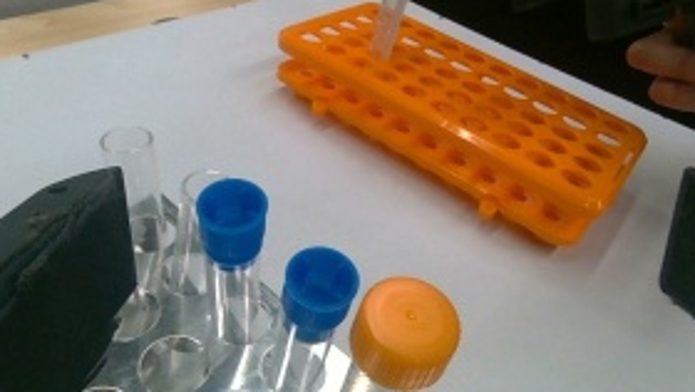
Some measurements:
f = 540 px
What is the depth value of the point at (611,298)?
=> I'd estimate 0.308 metres.
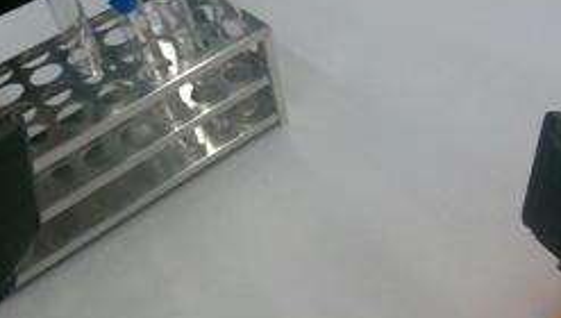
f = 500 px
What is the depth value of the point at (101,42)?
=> I'd estimate 0.275 metres.
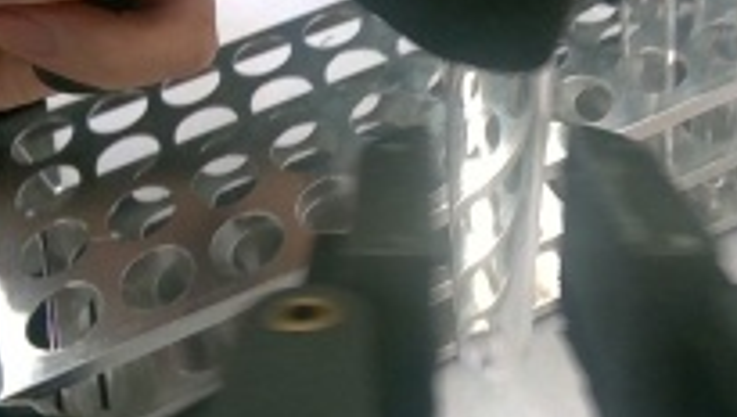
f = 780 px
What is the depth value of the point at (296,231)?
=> I'd estimate 0.194 metres.
